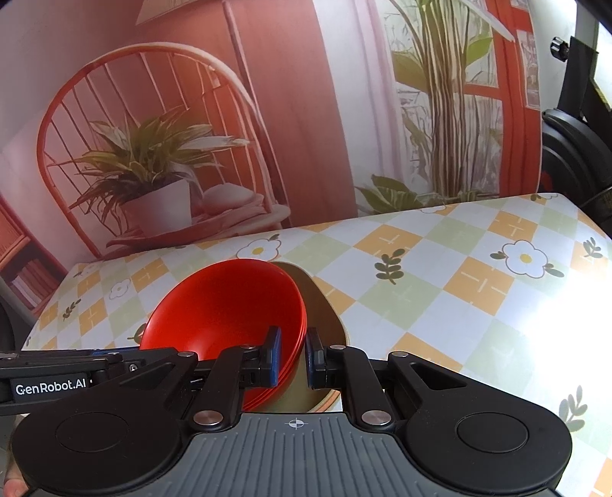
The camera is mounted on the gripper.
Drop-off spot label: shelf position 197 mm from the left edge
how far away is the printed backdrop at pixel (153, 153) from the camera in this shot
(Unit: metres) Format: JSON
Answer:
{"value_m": 0.392}
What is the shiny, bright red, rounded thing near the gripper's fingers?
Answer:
A red bowl.
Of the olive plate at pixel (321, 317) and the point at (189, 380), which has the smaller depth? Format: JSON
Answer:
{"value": "point at (189, 380)"}
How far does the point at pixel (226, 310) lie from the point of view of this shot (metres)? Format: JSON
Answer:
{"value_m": 0.196}
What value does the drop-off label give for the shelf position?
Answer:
197 mm
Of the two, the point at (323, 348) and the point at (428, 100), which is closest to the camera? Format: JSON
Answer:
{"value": "point at (323, 348)"}
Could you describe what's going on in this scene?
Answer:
A black gripper is reaching toward a tilted red bowl and an olive-brown dish on a table with a checkered, flowery cloth. Behind the table is a printed backdrop showing a chair with a potted plant and tall greenery by a window.
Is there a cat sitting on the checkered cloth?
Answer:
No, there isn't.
